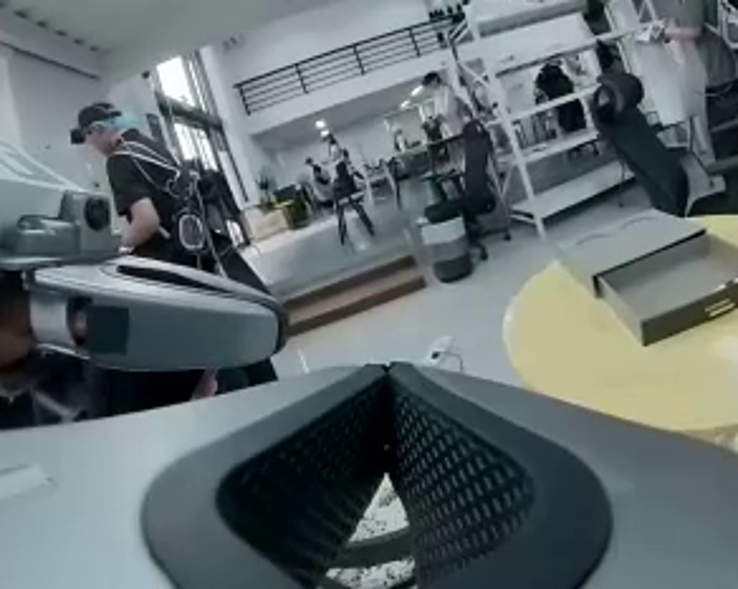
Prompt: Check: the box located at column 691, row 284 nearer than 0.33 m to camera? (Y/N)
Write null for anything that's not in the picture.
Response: N

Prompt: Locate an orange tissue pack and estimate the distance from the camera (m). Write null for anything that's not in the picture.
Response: null

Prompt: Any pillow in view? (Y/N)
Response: N

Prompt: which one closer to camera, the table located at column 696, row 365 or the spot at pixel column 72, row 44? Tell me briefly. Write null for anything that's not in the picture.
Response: Looks like the table located at column 696, row 365.

